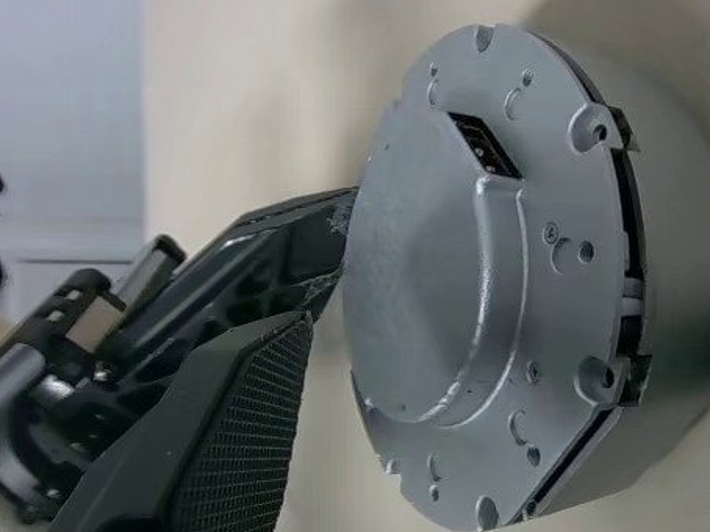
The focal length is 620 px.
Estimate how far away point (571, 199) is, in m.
0.084
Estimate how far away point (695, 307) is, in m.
0.084
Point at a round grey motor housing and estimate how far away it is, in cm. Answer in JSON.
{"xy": [670, 279], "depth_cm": 8.1}
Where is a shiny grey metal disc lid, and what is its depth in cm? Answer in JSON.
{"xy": [477, 279], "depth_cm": 8.9}
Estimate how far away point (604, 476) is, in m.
0.094
